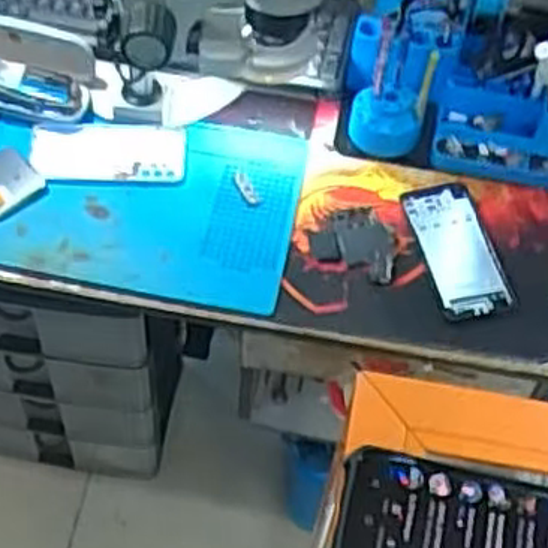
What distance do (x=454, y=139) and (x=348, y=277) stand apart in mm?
197

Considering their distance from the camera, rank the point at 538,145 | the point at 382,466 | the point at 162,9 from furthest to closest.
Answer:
the point at 538,145 → the point at 162,9 → the point at 382,466

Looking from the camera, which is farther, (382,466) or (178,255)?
(178,255)

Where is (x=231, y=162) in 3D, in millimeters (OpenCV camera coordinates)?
(-46, -115, 1028)

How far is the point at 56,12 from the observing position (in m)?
1.055

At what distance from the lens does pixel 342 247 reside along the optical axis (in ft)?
3.197

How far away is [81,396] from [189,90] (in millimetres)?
493

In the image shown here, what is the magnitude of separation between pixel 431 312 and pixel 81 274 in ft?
1.150

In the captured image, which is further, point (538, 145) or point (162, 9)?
point (538, 145)

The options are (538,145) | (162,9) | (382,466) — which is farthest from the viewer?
(538,145)

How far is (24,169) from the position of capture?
100.2 cm

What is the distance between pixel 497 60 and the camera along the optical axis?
105.0 centimetres

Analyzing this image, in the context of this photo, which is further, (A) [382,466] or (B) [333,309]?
(B) [333,309]

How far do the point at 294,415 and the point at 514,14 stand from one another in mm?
520

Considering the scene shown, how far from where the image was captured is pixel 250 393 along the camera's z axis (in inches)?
46.81

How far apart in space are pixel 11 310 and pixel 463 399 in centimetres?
82.5

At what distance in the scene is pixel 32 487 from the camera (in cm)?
153.9

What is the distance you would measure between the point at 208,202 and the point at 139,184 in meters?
0.075

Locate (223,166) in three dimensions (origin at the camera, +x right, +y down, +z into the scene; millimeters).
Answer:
(-54, -110, 1023)

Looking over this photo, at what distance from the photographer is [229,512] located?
1.526 meters

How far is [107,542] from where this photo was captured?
151.0 cm

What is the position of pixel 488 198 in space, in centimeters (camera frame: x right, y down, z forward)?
(22.2, -7.5, 102.7)

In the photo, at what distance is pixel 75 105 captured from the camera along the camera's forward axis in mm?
1038
